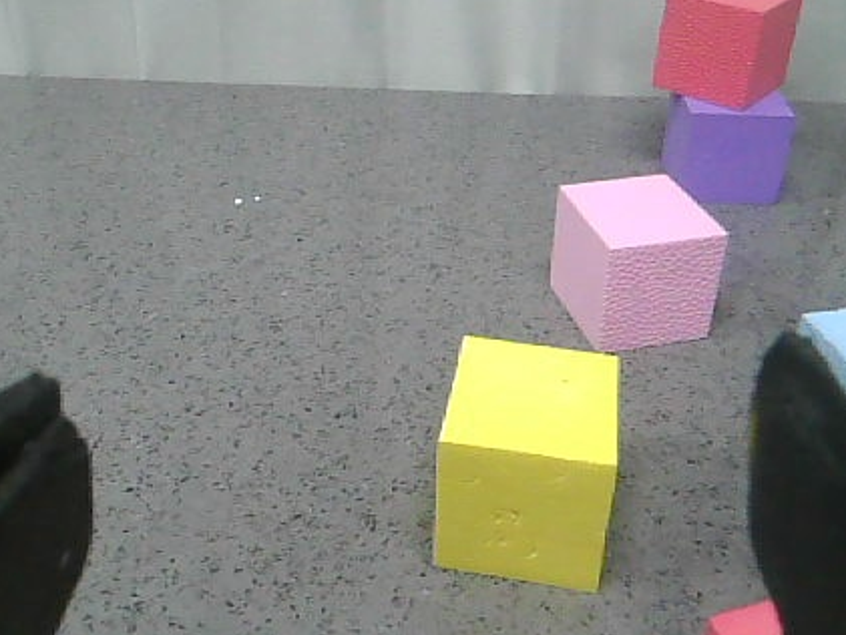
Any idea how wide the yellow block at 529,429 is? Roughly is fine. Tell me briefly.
Around 6 centimeters across.

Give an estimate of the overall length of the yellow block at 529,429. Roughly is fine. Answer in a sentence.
I'd guess 8 centimeters.

